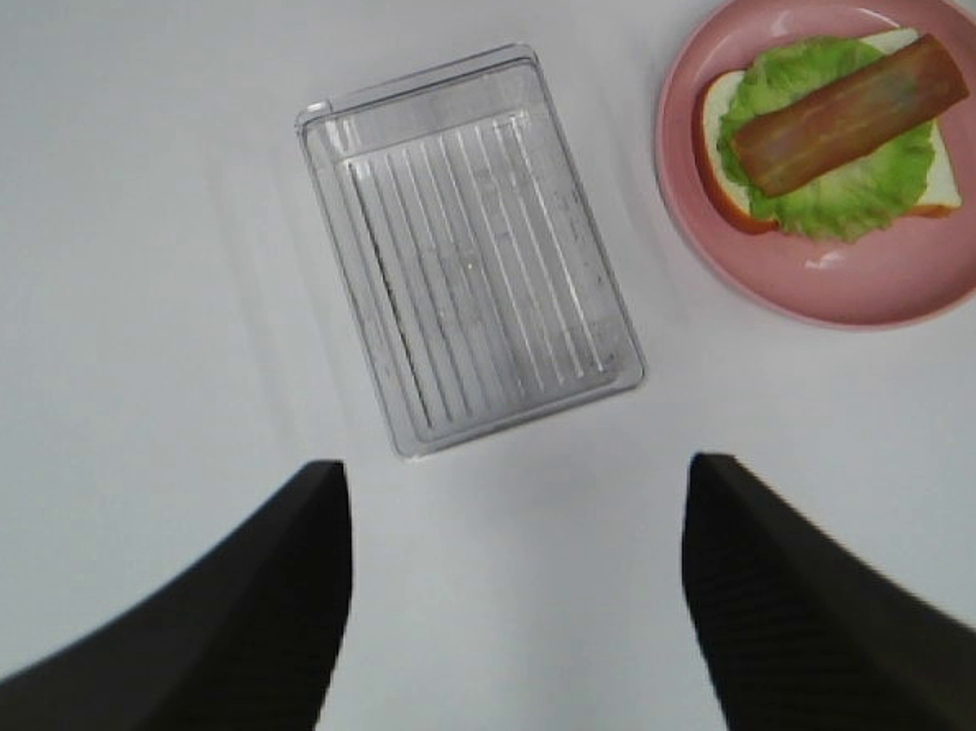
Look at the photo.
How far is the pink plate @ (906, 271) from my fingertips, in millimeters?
402 millimeters.
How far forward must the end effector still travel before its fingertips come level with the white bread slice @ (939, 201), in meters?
0.330 meters.
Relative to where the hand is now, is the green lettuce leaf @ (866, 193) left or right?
Right.
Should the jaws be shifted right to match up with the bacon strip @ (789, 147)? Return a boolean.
True
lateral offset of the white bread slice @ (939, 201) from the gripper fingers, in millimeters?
Right by 235 millimeters.
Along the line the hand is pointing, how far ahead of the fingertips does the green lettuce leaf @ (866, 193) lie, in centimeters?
32.8 centimeters.
